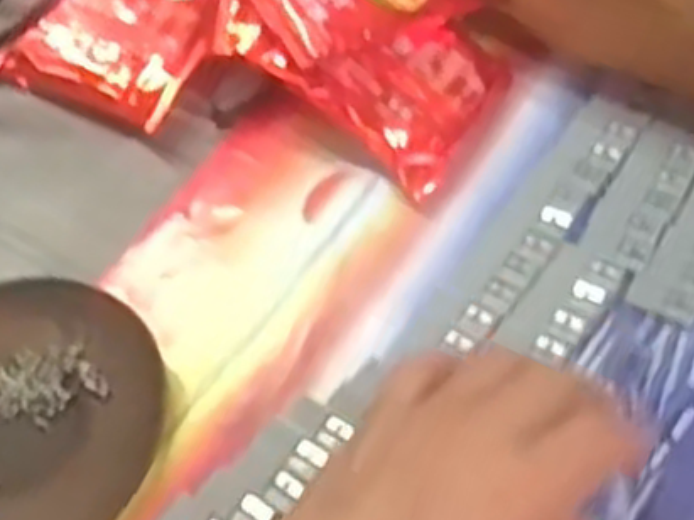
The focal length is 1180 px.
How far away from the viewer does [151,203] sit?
0.512m

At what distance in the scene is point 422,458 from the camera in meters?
0.355

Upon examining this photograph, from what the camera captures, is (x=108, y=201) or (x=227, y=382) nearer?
(x=227, y=382)

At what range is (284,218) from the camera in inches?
19.76

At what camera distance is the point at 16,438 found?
460 millimetres

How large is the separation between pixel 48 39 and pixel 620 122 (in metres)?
0.262

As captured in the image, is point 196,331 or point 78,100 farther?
point 78,100

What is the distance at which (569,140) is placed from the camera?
1.647 feet

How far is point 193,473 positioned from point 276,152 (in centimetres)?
14.6

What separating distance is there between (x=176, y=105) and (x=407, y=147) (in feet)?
0.351

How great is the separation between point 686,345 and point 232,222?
0.633ft

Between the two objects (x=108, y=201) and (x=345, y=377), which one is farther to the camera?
(x=108, y=201)

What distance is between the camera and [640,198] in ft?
1.586

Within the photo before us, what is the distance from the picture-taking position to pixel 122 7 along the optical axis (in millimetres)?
554

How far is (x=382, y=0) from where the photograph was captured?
498mm

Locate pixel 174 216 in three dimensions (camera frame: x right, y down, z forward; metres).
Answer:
(-0.071, -0.019, 0.507)

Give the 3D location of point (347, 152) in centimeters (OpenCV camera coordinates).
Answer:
(0.0, -4.7, 51.4)

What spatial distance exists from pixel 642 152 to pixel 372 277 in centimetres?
12.8

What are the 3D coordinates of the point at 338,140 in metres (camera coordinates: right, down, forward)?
(-0.004, -0.052, 0.517)

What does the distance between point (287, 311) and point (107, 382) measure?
2.83 inches

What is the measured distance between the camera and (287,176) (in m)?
0.514
